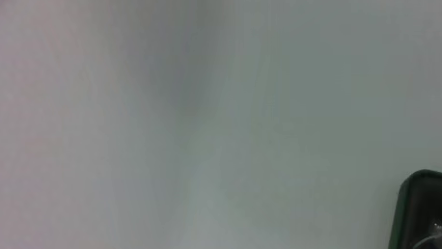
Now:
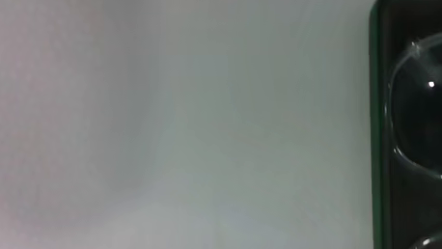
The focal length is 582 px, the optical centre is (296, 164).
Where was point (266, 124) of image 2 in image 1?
out of view
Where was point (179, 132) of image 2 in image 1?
out of view
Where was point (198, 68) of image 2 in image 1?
[232, 195]
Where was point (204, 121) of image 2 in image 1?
[225, 246]
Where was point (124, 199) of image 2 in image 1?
out of view
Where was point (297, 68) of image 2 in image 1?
[324, 215]
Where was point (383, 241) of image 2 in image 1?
out of view
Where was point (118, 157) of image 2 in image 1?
out of view
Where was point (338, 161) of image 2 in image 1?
out of view
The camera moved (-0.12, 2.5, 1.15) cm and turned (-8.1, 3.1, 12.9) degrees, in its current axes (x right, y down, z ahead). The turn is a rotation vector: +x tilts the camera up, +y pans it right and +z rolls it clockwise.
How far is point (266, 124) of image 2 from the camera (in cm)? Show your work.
Same point in image 1: out of view, so can't triangulate
Depth ≈ 24.1 cm
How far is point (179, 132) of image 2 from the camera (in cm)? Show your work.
Same point in image 1: out of view, so can't triangulate
Depth ≈ 23.8 cm
